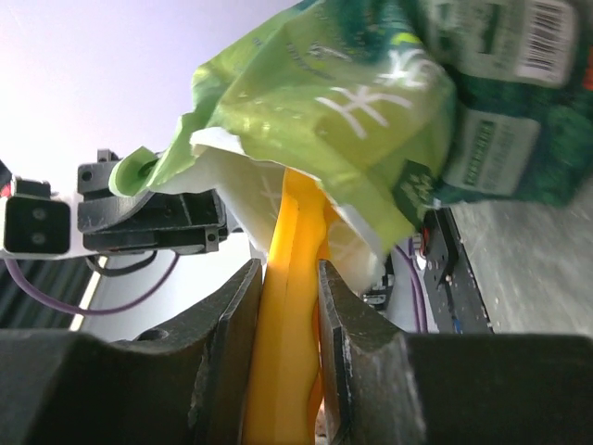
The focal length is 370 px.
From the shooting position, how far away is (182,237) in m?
0.295

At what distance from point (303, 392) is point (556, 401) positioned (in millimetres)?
88

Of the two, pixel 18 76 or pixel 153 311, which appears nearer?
pixel 18 76

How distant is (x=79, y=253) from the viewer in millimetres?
284

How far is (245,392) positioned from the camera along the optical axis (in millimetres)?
99

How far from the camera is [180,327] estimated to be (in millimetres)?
78

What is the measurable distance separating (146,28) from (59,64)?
0.608 ft

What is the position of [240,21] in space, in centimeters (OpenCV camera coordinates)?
(-9.7, -30.6, 55.7)

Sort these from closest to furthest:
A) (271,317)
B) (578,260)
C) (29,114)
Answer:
1. (271,317)
2. (578,260)
3. (29,114)

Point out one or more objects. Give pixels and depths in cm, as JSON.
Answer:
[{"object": "handle", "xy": [291, 324], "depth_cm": 12.0}]

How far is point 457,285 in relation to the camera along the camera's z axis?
14.17 inches

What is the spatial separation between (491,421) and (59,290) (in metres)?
3.079

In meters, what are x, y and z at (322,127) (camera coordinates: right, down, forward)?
(0.008, -0.039, 0.152)

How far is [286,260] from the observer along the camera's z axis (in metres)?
0.142

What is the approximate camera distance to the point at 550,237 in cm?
20.8

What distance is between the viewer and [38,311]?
2.286 metres

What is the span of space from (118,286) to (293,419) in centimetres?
322.6

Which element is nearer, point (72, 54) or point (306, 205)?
point (306, 205)
